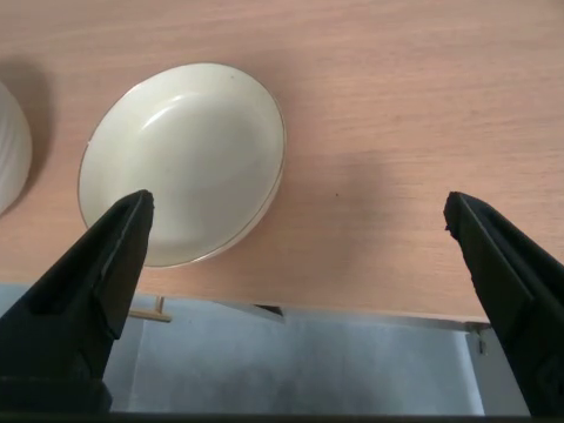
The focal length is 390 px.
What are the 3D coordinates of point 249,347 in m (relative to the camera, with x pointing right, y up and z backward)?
(-0.082, -0.340, -0.961)

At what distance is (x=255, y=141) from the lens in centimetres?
24.4

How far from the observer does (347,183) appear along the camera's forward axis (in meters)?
0.220

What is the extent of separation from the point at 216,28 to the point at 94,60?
0.105 m

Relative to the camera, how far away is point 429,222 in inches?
7.94

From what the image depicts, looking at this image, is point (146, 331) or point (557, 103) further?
point (146, 331)

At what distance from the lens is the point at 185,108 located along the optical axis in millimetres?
265

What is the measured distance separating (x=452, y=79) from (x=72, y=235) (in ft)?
0.841

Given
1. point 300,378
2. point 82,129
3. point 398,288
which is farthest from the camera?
point 300,378

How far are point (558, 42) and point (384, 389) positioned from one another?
80.2 centimetres

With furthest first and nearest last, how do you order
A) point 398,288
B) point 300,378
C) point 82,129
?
point 300,378 → point 82,129 → point 398,288

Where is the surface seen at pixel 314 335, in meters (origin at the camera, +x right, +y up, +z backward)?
(0.076, -0.299, -0.930)

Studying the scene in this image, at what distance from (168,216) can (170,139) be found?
2.23 inches

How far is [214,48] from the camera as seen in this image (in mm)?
287

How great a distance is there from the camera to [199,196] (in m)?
0.235

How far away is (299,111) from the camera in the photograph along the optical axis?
0.810 feet

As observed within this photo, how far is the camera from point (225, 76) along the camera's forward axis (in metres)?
0.254

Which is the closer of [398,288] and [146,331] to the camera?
[398,288]

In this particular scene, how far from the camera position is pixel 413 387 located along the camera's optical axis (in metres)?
0.844

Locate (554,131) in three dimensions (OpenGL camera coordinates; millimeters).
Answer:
(145, 43, -208)

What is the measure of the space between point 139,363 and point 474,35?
1.061m

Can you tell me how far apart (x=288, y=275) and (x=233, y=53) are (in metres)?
0.172
